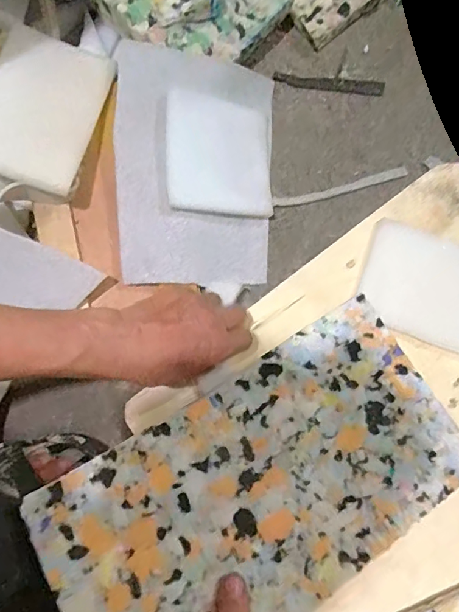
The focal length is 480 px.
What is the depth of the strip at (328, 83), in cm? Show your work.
Endpoints: (272, 77), (384, 89)
Physical size: about 13.1 cm
Size in pixels = sqrt((384 - 272)^2 + (89 - 77)^2) = 113 px
Depth = focal length * physical size / size in pixels = 480 * 13.1 / 113 = 55.6 cm
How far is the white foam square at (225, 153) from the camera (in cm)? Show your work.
Endpoints: (215, 96), (215, 214)
Physical size: about 12.5 cm
Size in pixels = 214 - 96 = 118 px
Depth = focal length * physical size / size in pixels = 480 * 12.5 / 118 = 50.8 cm
